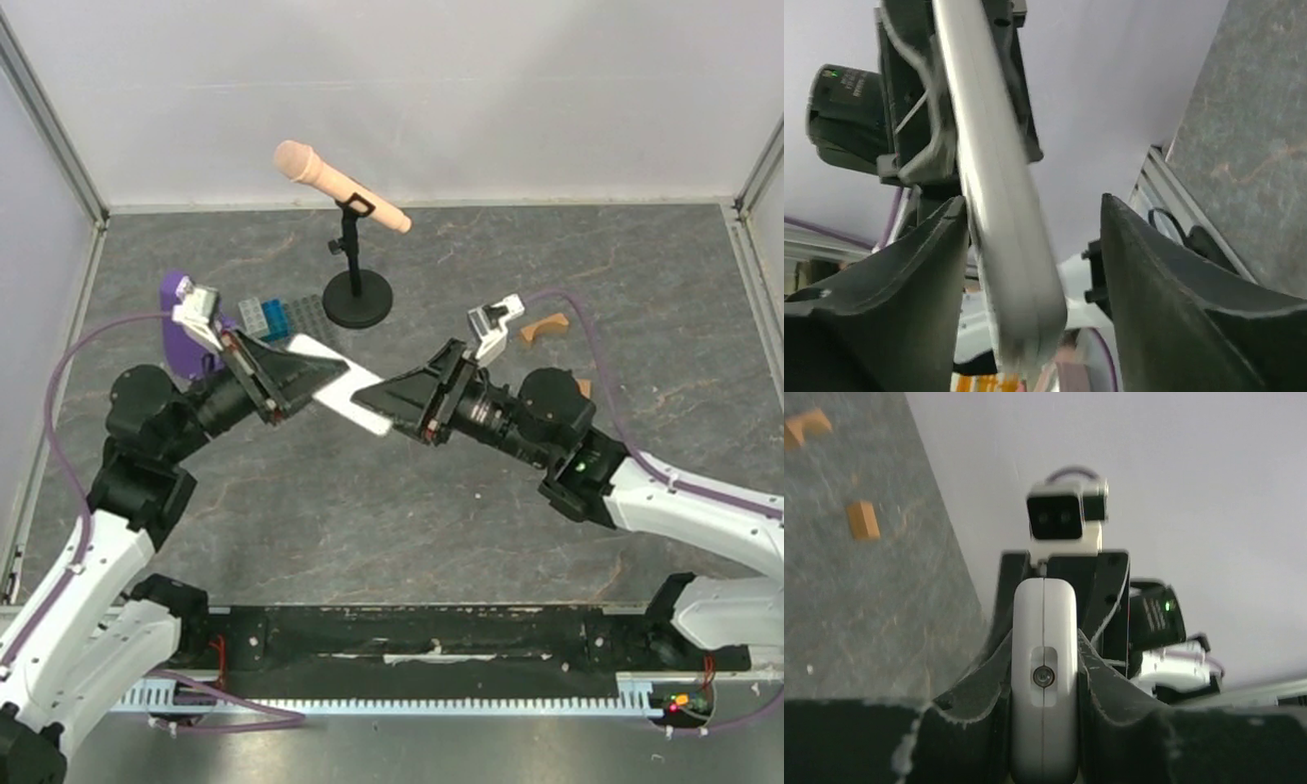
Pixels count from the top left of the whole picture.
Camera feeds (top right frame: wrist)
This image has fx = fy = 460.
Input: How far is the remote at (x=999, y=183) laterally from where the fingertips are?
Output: left by 0.3 inches
